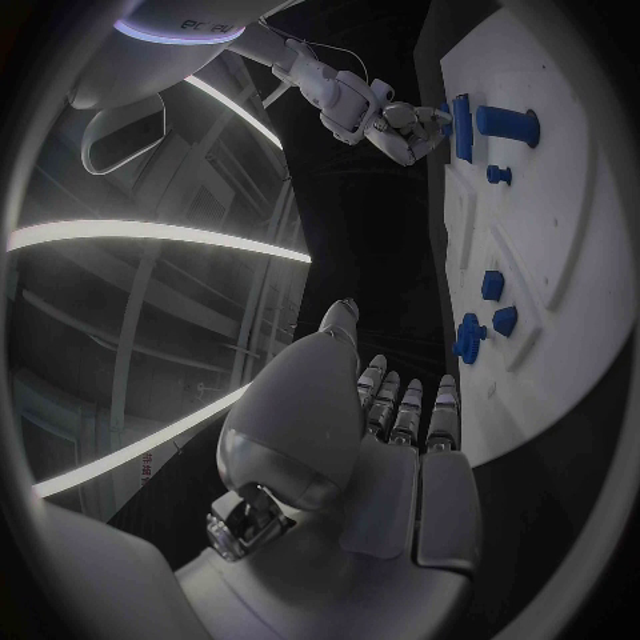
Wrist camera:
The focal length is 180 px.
the spot at 359,180-the spot at 183,294 closer to camera - The spot at 359,180
the spot at 352,166 or the spot at 194,394 in front - The spot at 352,166
distance camera to the spot at 232,282 - 7.6 feet
camera depth of the spot at 190,211 - 5.8 feet
the spot at 288,146 z-depth - 4.2 feet
line length the spot at 194,394 to the spot at 183,294 - 4.0 feet
